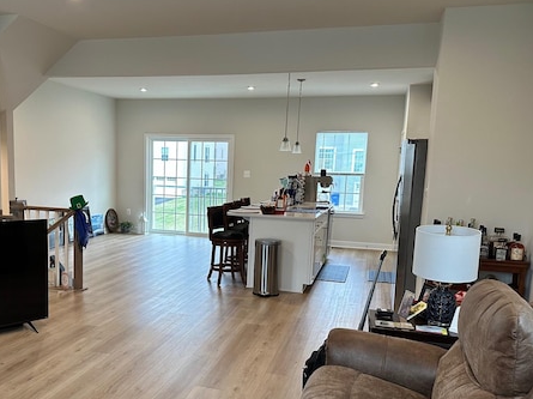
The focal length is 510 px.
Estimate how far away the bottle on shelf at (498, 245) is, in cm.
427.1
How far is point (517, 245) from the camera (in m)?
4.113
